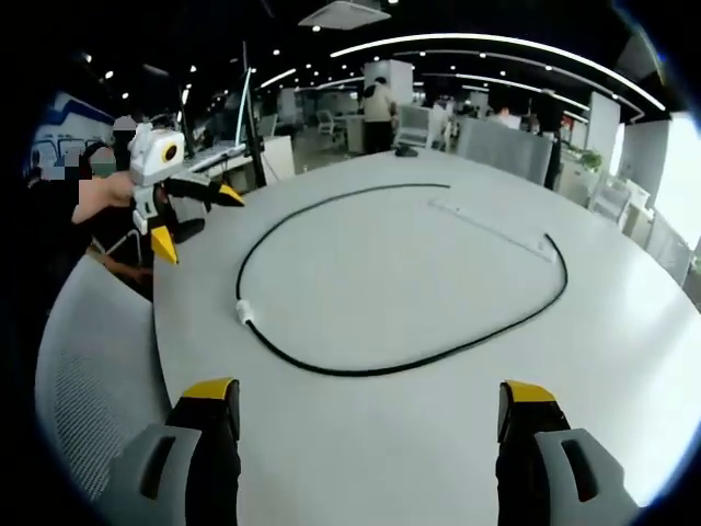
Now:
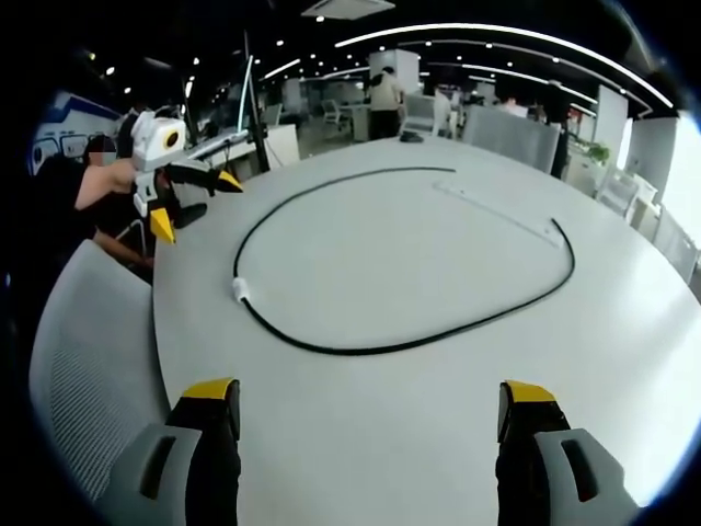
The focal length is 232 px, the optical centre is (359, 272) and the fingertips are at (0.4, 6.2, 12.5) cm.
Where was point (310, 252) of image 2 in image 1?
[311, 271]
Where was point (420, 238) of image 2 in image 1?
[417, 257]
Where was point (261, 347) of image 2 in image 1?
[265, 369]
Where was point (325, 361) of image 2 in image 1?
[328, 382]
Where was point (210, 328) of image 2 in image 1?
[214, 349]
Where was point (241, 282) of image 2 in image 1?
[245, 304]
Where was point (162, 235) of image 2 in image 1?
[164, 254]
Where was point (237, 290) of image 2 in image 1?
[241, 313]
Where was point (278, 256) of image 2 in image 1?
[280, 276]
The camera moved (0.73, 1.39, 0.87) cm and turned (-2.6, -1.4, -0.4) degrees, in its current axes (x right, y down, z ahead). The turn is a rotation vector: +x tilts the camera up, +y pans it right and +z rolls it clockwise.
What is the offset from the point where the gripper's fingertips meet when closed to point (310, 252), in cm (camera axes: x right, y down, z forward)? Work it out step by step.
In image 1: (311, 271)
Lens distortion: small
Without the rotation = (311, 271) rotated by (2.6, 1.4, 0.4) degrees = (317, 260)
Shift in y = 260 - 252 = 8 px, too small to triangulate
Depth by eye ~ 31.6 cm
Right of the camera = (x - centre x) * depth / focal length = (310 - 359) * 31.6 / 232 = -6.7 cm
Down from the camera = (y - centre y) * depth / focal length = (252 - 272) * 31.6 / 232 = -2.7 cm
From the fingertips = (right, down, depth) - fingertips = (-6.7, -2.7, 31.6) - (0.4, 6.2, 12.5) = (-7.1, -8.9, 19.1) cm
If I closed now, would that point be between the fingertips? no
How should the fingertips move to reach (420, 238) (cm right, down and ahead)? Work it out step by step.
In image 1: (417, 257)
Lens distortion: small
Without the rotation = (417, 257) rotated by (2.6, 1.4, 0.4) degrees = (423, 247)
Shift in y = 247 - 238 = 9 px, too small to triangulate
Depth by eye ~ 32.7 cm
Right of the camera = (x - centre x) * depth / focal length = (420 - 359) * 32.7 / 232 = 8.6 cm
Down from the camera = (y - centre y) * depth / focal length = (238 - 272) * 32.7 / 232 = -4.8 cm
From the fingertips = (right, down, depth) - fingertips = (8.6, -4.8, 32.7) - (0.4, 6.2, 12.5) = (8.2, -11.0, 20.2) cm
If I closed now, would that point be between the fingertips? no
